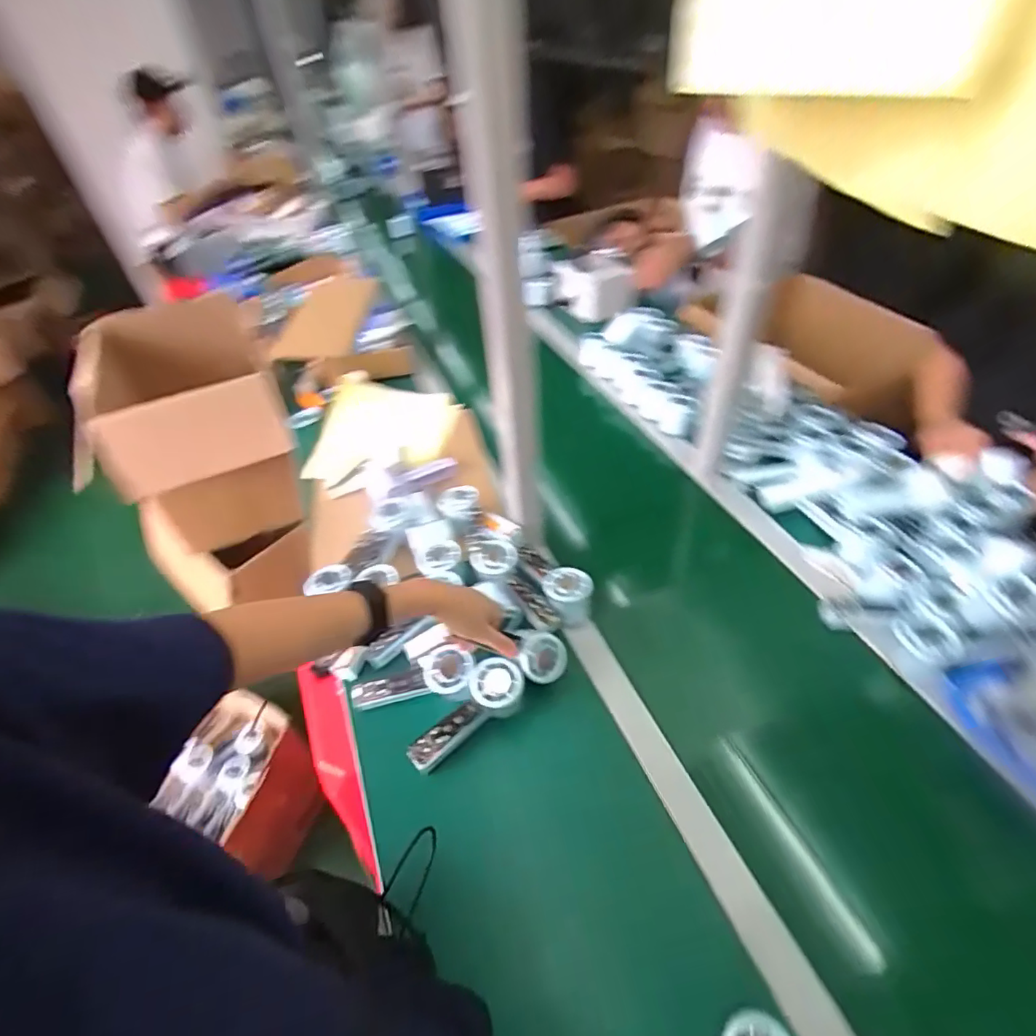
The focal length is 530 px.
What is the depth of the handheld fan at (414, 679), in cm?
65.4
